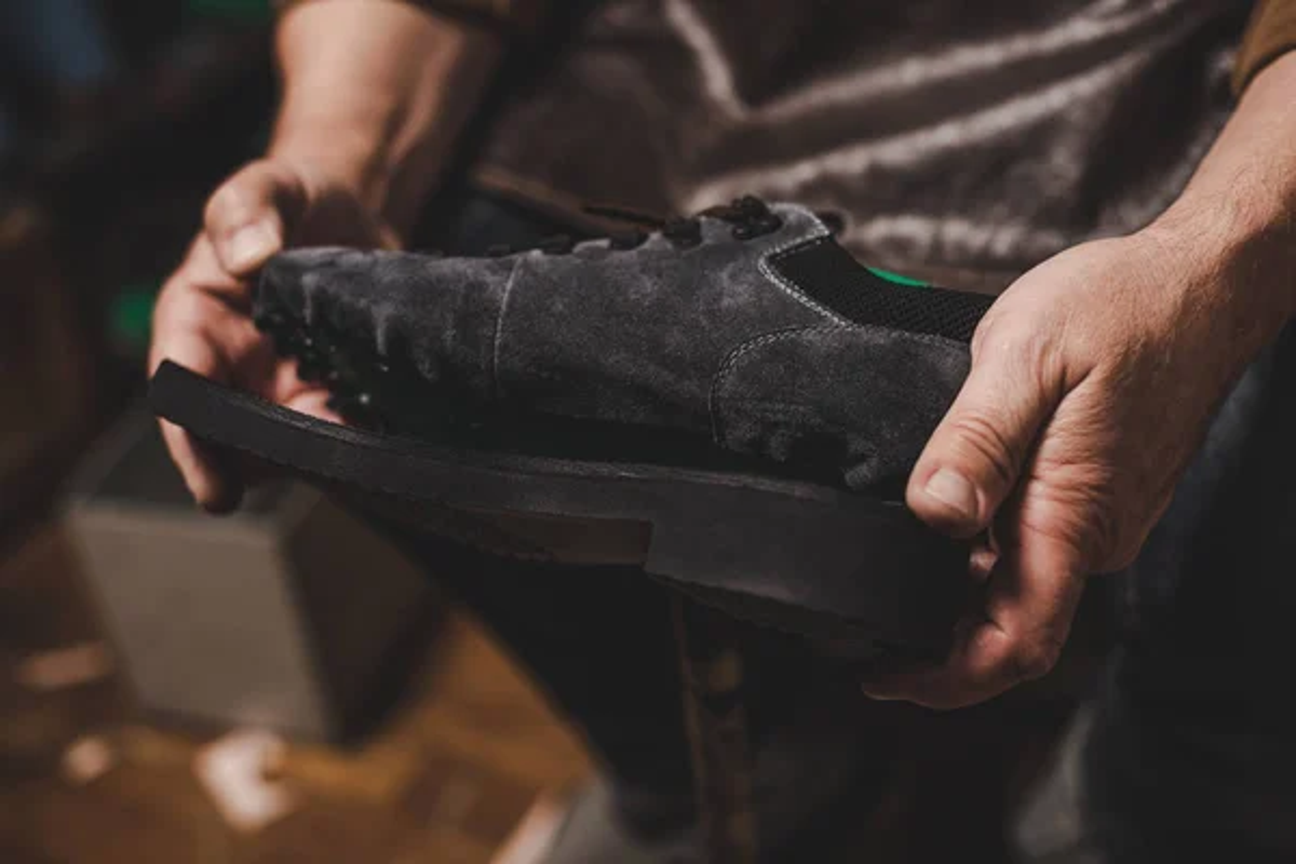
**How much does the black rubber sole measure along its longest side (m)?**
0.283 metres

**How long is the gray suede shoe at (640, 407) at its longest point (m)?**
0.281 metres

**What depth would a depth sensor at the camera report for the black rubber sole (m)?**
0.599 metres

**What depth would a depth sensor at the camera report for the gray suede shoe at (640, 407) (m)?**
0.664 metres

